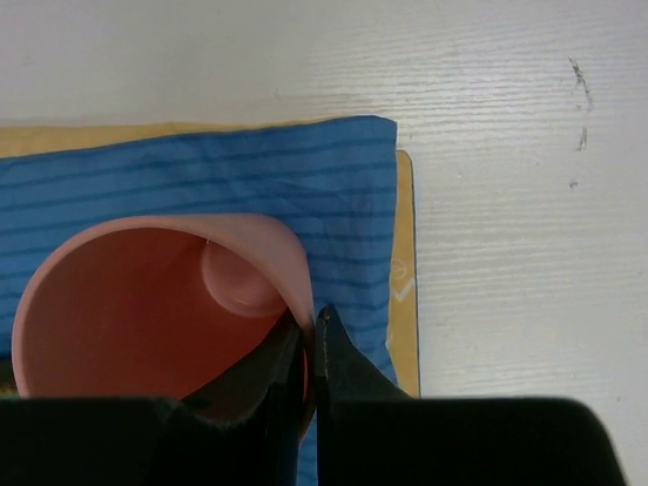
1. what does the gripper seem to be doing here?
grasping a cup by its rim
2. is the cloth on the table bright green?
no, it's blue
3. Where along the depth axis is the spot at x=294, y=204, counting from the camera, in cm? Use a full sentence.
The estimated depth of the spot at x=294, y=204 from the camera is 23.6 cm.
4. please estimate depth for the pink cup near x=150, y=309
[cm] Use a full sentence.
The camera is separated from the pink cup near x=150, y=309 by 17.7 cm.
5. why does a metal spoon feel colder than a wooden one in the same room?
metal conducts heat away from your hand faster than wood does.
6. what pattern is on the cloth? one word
stripes
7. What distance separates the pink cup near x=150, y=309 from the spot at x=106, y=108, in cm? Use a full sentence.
The distance of the pink cup near x=150, y=309 from the spot at x=106, y=108 is about 12.8 cm.
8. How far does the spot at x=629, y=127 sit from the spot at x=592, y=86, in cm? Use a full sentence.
Measured point to point, the spot at x=592, y=86 and the spot at x=629, y=127 are 2.9 cm apart.
